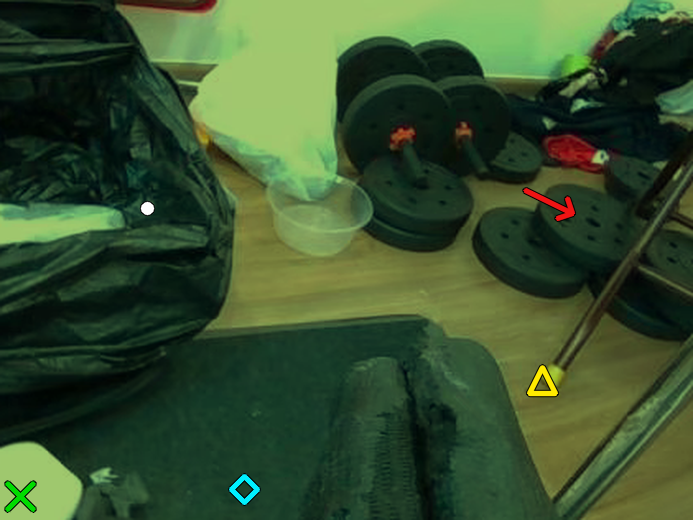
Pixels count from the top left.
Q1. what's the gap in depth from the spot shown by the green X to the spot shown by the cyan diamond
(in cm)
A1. 10.0

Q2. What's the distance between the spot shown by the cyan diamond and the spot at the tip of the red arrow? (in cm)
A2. 78.0

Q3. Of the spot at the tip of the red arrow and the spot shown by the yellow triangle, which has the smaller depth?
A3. spot shown by the yellow triangle

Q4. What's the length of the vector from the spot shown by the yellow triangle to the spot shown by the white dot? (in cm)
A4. 57.8

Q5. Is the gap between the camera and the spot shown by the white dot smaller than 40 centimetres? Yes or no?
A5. no

